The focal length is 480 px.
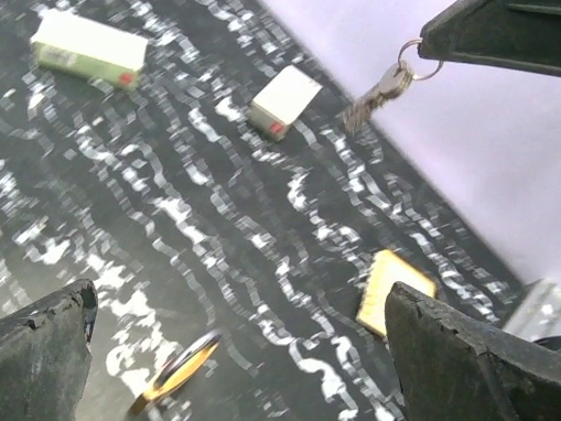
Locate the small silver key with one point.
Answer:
[384, 82]

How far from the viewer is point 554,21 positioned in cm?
20.2

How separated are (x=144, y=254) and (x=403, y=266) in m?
0.305

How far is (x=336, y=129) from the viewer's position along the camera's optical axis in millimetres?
704

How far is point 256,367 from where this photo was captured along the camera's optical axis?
42.4 centimetres

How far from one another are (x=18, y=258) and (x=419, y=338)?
36.4 centimetres

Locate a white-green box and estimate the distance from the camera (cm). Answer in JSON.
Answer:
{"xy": [90, 50], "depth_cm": 52.3}

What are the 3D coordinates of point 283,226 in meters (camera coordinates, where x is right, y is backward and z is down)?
(0.003, -0.541, 0.019)

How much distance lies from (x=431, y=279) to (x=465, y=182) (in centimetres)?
19.8

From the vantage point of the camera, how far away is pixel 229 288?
1.512 ft

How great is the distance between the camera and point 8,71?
496mm

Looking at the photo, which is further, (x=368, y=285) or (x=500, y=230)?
(x=500, y=230)

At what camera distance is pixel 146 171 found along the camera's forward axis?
498mm

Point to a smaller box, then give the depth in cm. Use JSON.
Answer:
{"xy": [282, 100], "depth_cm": 62.2}

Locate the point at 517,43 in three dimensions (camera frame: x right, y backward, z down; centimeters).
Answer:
(9.8, -20.8, -6.9)

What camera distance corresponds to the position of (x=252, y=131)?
61.5 centimetres

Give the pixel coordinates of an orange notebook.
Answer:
(386, 282)

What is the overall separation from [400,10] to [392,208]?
0.960 ft

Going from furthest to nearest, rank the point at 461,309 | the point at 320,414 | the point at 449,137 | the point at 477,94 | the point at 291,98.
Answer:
the point at 449,137
the point at 477,94
the point at 291,98
the point at 461,309
the point at 320,414

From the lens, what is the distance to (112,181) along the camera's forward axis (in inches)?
18.61

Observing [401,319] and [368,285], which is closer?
[401,319]
